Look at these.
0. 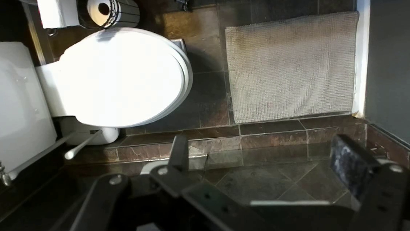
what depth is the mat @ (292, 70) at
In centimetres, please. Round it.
126 cm

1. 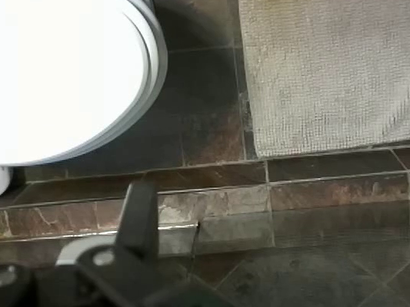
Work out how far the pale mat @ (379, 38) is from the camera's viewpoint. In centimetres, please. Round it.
126 cm

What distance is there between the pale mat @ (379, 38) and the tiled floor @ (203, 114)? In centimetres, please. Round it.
44 cm

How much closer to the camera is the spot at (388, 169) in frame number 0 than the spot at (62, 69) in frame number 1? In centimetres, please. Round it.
84 cm

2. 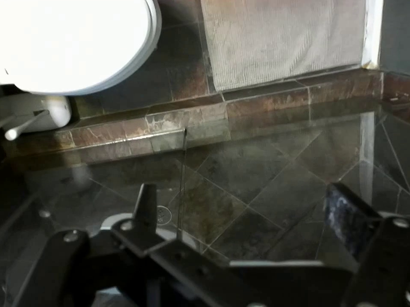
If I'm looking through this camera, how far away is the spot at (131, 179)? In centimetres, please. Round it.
136 cm

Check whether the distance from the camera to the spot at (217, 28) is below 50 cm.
no

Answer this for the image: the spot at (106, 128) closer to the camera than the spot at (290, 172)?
yes

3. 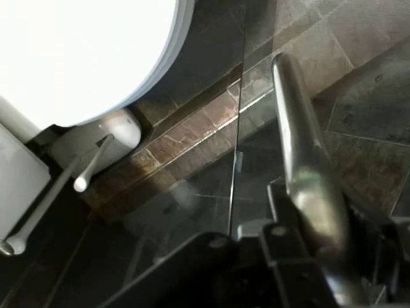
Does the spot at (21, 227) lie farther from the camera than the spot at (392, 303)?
yes

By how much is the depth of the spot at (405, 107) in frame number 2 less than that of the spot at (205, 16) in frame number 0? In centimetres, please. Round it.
17 cm

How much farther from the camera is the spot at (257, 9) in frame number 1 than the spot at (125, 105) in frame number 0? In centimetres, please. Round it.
26 cm

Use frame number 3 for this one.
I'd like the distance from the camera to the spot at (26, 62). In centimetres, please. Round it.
95 cm

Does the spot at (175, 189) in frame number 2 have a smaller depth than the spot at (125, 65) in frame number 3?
no

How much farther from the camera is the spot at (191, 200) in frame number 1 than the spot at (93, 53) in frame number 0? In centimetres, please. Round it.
30 cm

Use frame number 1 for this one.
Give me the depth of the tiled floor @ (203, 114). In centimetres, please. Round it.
136 cm

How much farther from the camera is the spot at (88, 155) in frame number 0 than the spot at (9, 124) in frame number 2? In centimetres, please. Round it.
21 cm

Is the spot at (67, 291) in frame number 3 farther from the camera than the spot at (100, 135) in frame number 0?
no

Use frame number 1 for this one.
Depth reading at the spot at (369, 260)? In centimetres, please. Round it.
135 cm

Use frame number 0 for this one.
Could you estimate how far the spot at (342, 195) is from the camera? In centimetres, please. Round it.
138 cm

